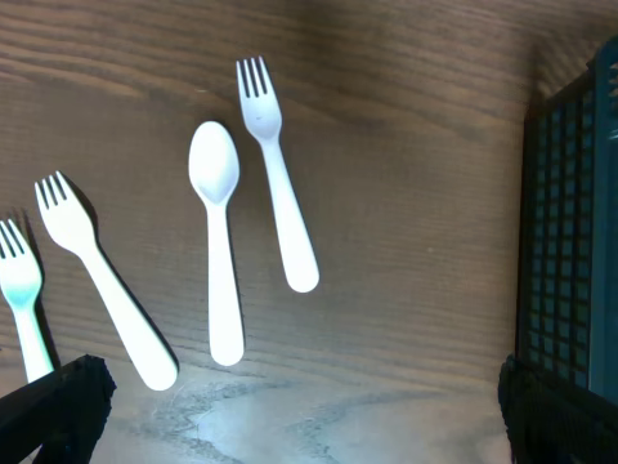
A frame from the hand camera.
> Would telling the robot to swing its gripper rightward in the camera frame send it away from it or toward it, with respect to the slim fork at (16,263)?
away from it
> If you counted objects on each side of the photo's vertical midline, which side's count, right or left, would include the slim fork at (16,263)?
left
